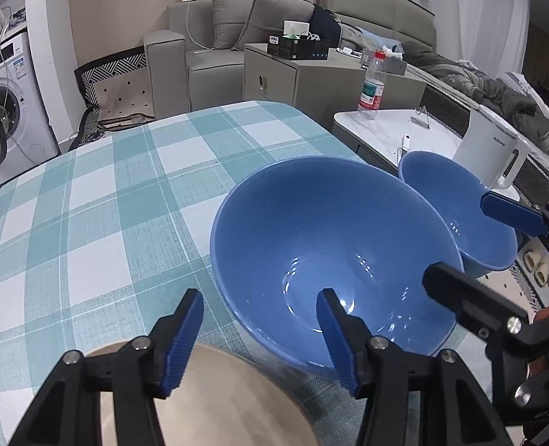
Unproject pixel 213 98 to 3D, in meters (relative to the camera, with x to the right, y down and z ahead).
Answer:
(-0.305, -0.641, 1.150)

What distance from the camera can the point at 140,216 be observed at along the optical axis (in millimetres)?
261

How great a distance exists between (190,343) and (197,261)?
15.1 centimetres

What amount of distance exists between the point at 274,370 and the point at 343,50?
48.09 inches

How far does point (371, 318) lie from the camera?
0.182 m

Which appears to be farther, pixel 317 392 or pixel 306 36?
pixel 306 36

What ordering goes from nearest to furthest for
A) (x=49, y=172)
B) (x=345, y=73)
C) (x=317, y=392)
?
(x=317, y=392) < (x=49, y=172) < (x=345, y=73)

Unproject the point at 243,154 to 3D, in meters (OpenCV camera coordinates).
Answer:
(-0.044, -0.101, 0.356)

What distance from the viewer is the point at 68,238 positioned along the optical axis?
0.227 metres

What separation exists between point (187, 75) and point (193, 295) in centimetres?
122.6

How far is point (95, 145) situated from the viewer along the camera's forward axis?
357 millimetres

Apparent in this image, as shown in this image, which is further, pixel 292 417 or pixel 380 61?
pixel 380 61

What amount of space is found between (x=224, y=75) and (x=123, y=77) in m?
0.963

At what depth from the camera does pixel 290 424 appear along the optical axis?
0.128 meters

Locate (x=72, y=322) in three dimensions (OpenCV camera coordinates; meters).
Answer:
(-0.191, 0.094, 0.167)

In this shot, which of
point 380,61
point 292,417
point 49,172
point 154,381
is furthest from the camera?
point 380,61

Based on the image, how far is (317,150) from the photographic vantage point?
382 millimetres

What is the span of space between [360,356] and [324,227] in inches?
5.82

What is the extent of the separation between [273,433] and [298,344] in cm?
7.0

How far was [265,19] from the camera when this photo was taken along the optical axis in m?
1.084

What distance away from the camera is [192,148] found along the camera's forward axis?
0.359 m

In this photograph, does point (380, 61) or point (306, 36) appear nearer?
point (380, 61)

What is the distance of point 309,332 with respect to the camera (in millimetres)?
173
